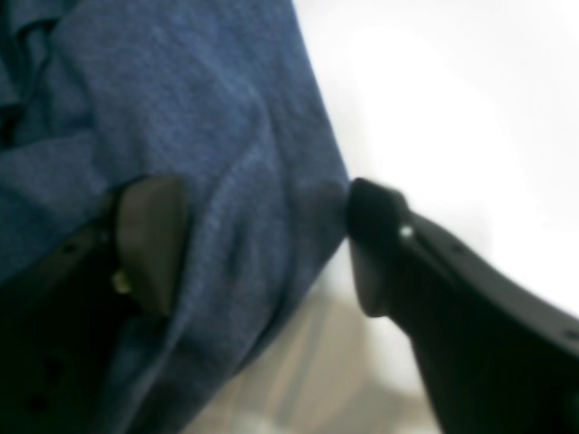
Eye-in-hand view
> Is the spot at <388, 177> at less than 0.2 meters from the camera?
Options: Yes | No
Yes
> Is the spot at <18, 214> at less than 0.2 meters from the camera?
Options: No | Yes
Yes
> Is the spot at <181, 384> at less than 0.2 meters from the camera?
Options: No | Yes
Yes
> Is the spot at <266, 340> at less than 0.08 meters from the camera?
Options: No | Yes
No
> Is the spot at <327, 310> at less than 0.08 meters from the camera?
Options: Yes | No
No
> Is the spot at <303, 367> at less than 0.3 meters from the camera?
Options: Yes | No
Yes
